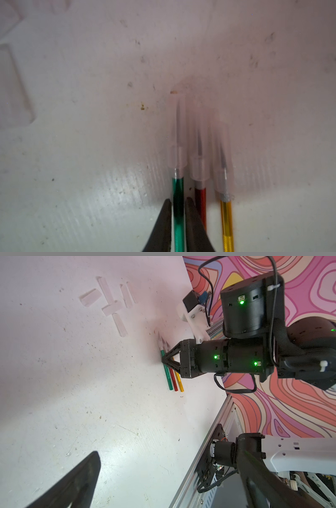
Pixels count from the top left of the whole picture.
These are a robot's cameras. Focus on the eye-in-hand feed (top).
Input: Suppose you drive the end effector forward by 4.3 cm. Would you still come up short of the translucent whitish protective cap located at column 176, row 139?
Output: Nope
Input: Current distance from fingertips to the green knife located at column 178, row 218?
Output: 0.3 in
